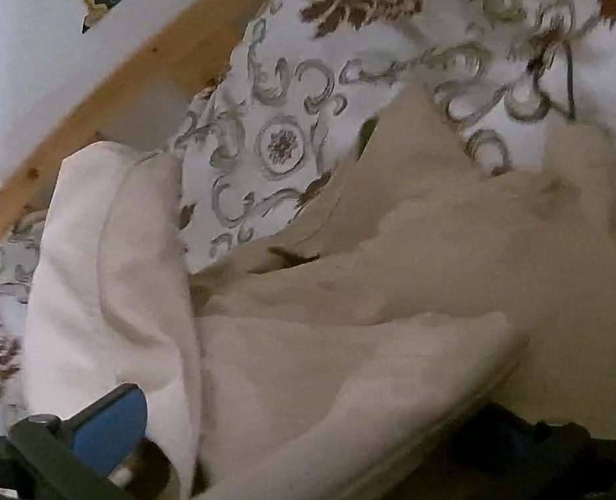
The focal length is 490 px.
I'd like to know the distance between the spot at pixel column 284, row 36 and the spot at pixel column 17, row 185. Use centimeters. ~51.9 centimeters
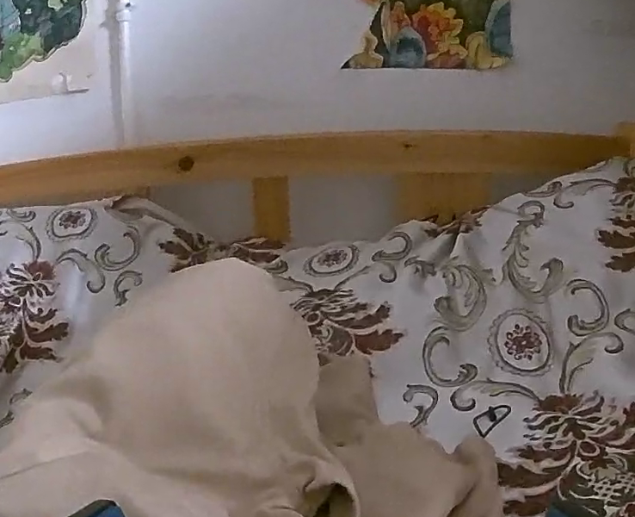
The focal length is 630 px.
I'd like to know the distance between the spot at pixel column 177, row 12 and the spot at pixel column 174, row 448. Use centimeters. ~68.1 centimeters
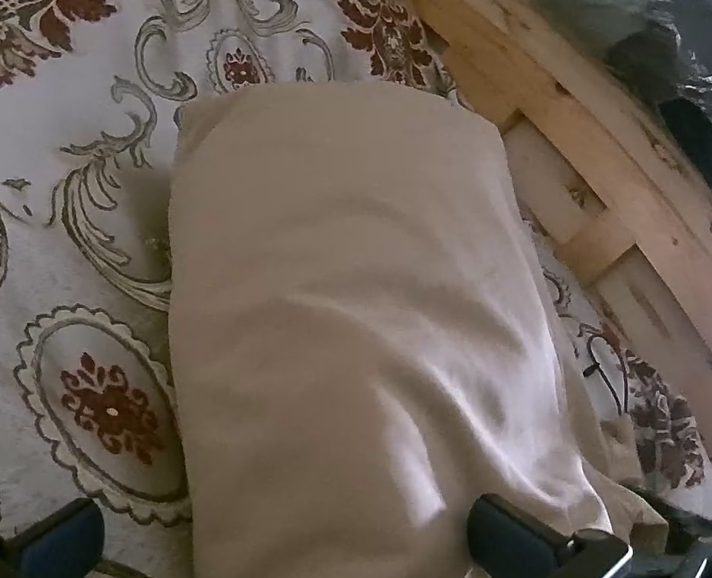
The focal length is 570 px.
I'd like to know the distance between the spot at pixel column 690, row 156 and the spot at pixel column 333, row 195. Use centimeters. ~47.4 centimeters
